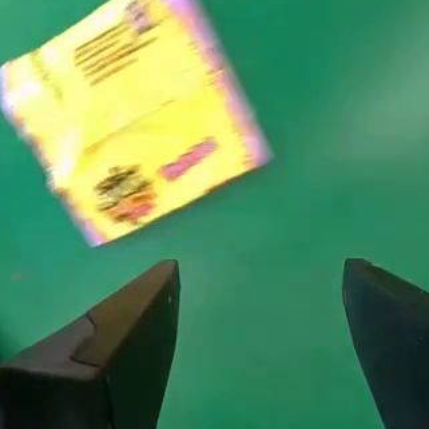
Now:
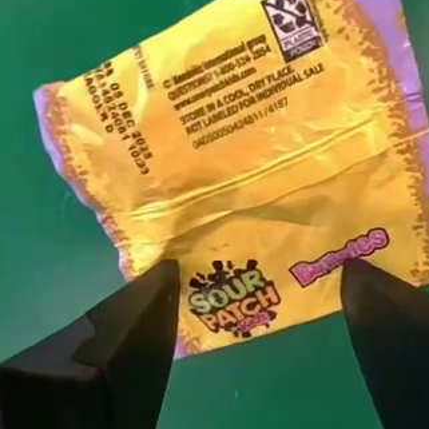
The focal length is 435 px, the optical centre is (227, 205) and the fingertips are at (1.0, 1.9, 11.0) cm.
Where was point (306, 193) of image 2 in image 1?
[161, 115]
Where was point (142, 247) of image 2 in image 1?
[62, 167]
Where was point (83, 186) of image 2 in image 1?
[24, 128]
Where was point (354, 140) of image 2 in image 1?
[183, 80]
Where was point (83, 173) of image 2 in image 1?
[24, 118]
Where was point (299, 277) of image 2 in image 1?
[166, 175]
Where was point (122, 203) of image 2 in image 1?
[48, 137]
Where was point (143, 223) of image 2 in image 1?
[62, 149]
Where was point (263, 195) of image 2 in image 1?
[136, 118]
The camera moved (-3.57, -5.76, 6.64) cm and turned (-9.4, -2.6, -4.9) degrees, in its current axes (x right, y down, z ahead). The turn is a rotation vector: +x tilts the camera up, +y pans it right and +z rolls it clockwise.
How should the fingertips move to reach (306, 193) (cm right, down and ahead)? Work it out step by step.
Same point in image 1: (161, 115)
Lens distortion: small
With the camera's turn undone = (161, 115) rotated by (9.4, 2.6, 4.9) degrees = (190, 33)
Shift in y = 33 - 193 = -160 px
Pixels from centre = 33 - 205 = -172 px
Depth = (focal length * move down - pixels from centre * move ahead) / shift = (435 * (-5.76) - (-172) * 6.64) / (-160) = (-2505.6 - (-1142.08)) / (-160) = -1363.52 / (-160) = 8.5 cm
Right of the camera = (x - centre x) * depth / focal length = (306 - 227) * 8.5 / 435 = 1.5 cm
Down from the camera = (y - centre y) * depth / focal length = (193 - 205) * 8.5 / 435 = -0.2 cm
Offset = (right, down, depth) - fingertips = (1.5, -0.2, 8.5) - (1.0, 1.9, 11.0) = (0.5, -2.1, -2.5) cm
Between the fingers? no
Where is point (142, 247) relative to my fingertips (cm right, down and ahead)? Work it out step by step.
Same point in image 1: (62, 167)
Lens distortion: small
With the camera's turn undone = (62, 167) rotated by (9.4, 2.6, 4.9) degrees = (86, 81)
Shift in y = 81 - 247 = -166 px
Pixels from centre = 81 - 205 = -124 px
Depth = (focal length * move down - pixels from centre * move ahead) / shift = (435 * (-5.76) - (-124) * 6.64) / (-166) = (-2505.6 - (-823.36)) / (-166) = -1682.24 / (-166) = 10.1 cm
Right of the camera = (x - centre x) * depth / focal length = (142 - 227) * 10.1 / 435 = -2.0 cm
Down from the camera = (y - centre y) * depth / focal length = (247 - 205) * 10.1 / 435 = 1.0 cm
Offset = (right, down, depth) - fingertips = (-2.0, 1.0, 10.1) - (1.0, 1.9, 11.0) = (-3.0, -0.9, -0.9) cm
Between the fingers? maybe
